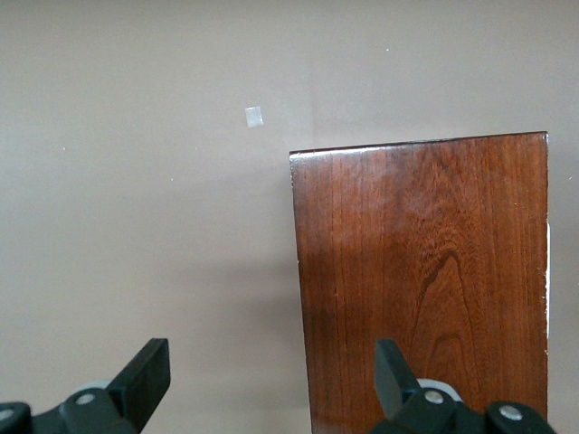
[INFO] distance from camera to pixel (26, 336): 606 mm
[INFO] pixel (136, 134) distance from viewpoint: 562 mm
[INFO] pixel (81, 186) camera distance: 574 mm
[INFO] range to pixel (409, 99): 543 mm
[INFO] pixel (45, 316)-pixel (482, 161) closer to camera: Pixel (482, 161)
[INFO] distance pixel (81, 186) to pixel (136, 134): 127 mm
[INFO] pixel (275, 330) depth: 591 mm
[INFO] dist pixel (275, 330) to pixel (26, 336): 436 mm
